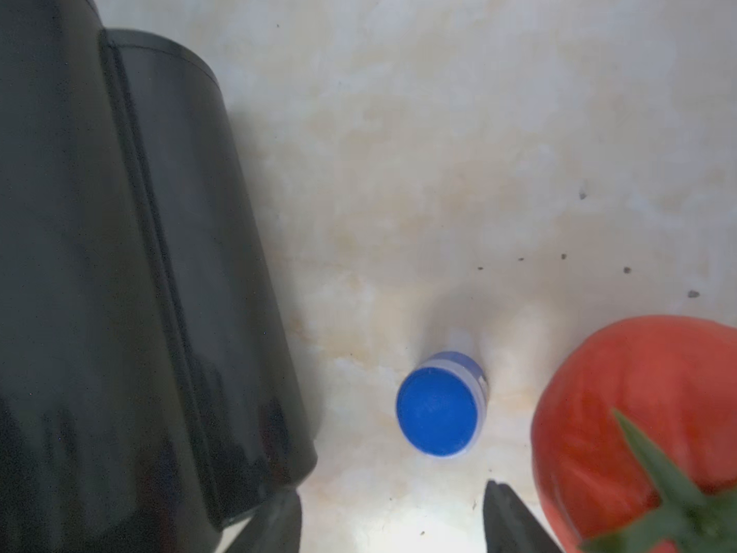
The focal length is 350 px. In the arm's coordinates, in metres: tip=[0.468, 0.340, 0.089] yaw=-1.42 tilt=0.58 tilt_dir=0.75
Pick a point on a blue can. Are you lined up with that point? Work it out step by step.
Blue can: at (439, 404)
Spot straight below the gripper: (433, 432)
Gap right in the image ≈ 0.002 m
Gap up in the image ≈ 0.010 m
Image right, in the arm's axes = (cos(yaw), sin(yaw)) = (cos(-1.42), sin(-1.42)) = (0.150, -0.989)
Image up, in the arm's axes = (-sin(yaw), cos(yaw)) = (0.989, 0.150)
Move = gap right × image right + gap up × image up = 0.002 × (0.150, -0.989) + 0.010 × (0.989, 0.150) = (0.010, 0.000) m
Goal = tip + move = (0.468, 0.340) + (0.010, 0.000) = (0.478, 0.340) m
Length of the move = √(0.010² + 0.000²) = 0.010 m
Lined up (within 0.02 m)? 0.010 < 0.02, so yes
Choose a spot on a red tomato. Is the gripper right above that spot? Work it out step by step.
Red tomato: at (683, 420)
Spot straight below the gripper: (433, 432)
Gap right in the image ≈ 0.071 m
Gap up in the image ≈ 0.021 m
Image right, in the arm's axes = (cos(yaw), sin(yaw)) = (cos(-1.42), sin(-1.42)) = (0.150, -0.989)
Image up, in the arm's axes = (-sin(yaw), cos(yaw)) = (0.989, 0.150)
Move = gap right × image right + gap up × image up = 0.071 × (0.150, -0.989) + 0.021 × (0.989, 0.150) = (0.031, -0.067) m
Goal = tip + move = (0.468, 0.340) + (0.031, -0.067) = (0.499, 0.273) m
Length of the move = √(0.031² + (-0.067)²) = 0.074 m
Lined up (within 0.02 m)? 0.074 ≥ 0.02, so no
